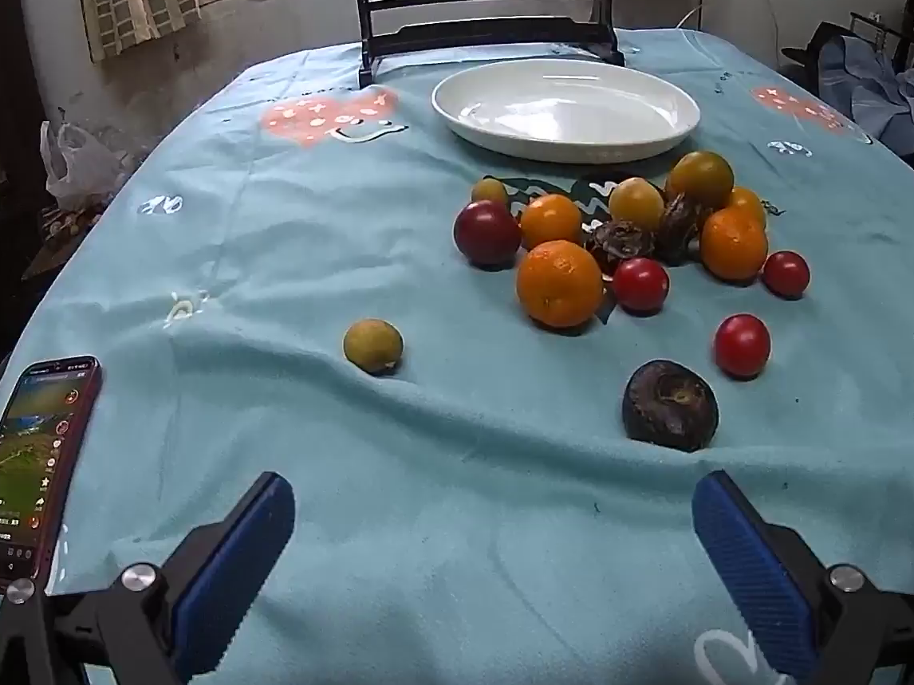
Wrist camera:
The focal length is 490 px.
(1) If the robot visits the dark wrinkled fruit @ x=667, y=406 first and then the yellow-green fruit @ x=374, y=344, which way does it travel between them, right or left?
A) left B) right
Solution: A
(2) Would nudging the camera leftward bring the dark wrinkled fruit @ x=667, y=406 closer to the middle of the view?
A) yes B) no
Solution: B
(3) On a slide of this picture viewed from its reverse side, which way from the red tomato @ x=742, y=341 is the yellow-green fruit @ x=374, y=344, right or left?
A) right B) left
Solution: A
